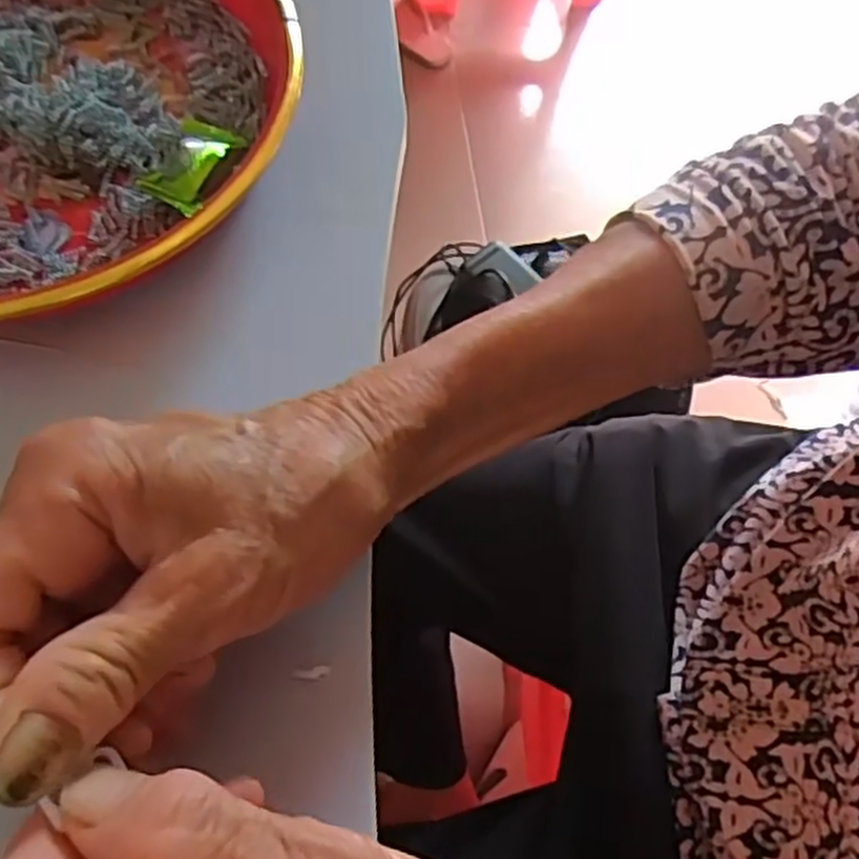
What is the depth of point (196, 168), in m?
0.294
